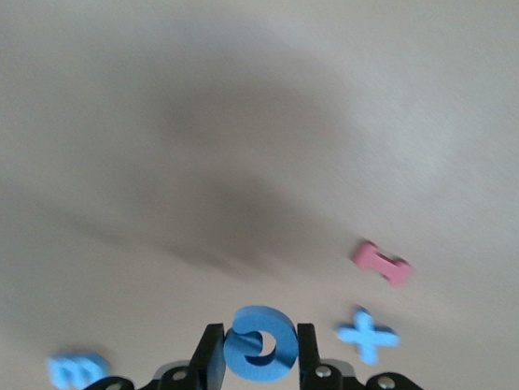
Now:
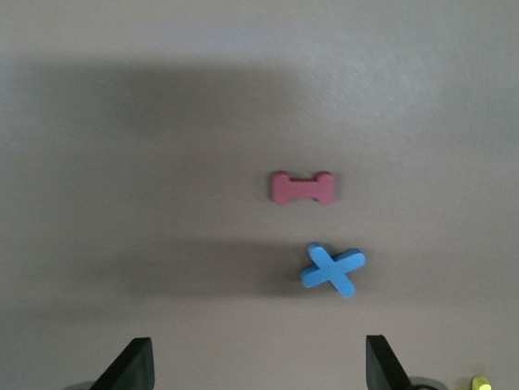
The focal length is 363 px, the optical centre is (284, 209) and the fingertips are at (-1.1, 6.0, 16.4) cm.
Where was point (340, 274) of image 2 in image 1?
[371, 343]
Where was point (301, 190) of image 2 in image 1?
[380, 265]
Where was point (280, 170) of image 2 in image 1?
[372, 242]
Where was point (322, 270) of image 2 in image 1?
[359, 333]
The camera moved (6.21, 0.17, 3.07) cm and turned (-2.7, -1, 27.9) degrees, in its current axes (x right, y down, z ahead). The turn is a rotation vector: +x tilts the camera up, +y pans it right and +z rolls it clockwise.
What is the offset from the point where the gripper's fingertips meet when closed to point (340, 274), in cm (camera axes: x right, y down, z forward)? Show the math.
In image 1: (371, 343)
Lens distortion: small
With the camera's turn undone = (371, 343) rotated by (2.7, 1, -27.9) degrees = (425, 268)
Shift in x = 425 - 340 = 85 px
Pixels from centre = 425 - 284 = 141 px
Depth = (focal length * move right - pixels from centre * move ahead) / shift = (363 * 6.21 - 141 * 3.07) / 85 = (2254.23 - 432.87) / 85 = 1821.36 / 85 = 21.4 cm
Right of the camera = (x - centre x) * depth / focal length = (340 - 284) * 21.4 / 363 = 3.3 cm
Down from the camera = (y - centre y) * depth / focal length = (274 - 209) * 21.4 / 363 = 3.8 cm
Offset = (right, down, depth) - fingertips = (3.3, 3.8, 21.4) - (-1.1, 6.0, 16.4) = (4.4, -2.2, 5.0) cm
Between the fingers? no
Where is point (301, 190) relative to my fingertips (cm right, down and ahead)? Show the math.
In image 1: (380, 265)
Lens distortion: small
With the camera's turn undone = (380, 265) rotated by (2.7, 1, -27.9) degrees = (397, 196)
Shift in x = 397 - 301 = 96 px
Pixels from centre = 397 - 284 = 113 px
Depth = (focal length * move right - pixels from centre * move ahead) / shift = (363 * 6.21 - 113 * 3.07) / 96 = (2254.23 - 346.91) / 96 = 1907.32 / 96 = 19.9 cm
Right of the camera = (x - centre x) * depth / focal length = (301 - 284) * 19.9 / 363 = 0.9 cm
Down from the camera = (y - centre y) * depth / focal length = (190 - 209) * 19.9 / 363 = -1.0 cm
Offset = (right, down, depth) - fingertips = (0.9, -1.0, 19.9) - (-1.1, 6.0, 16.4) = (2.0, -7.0, 3.5) cm
Between the fingers? no
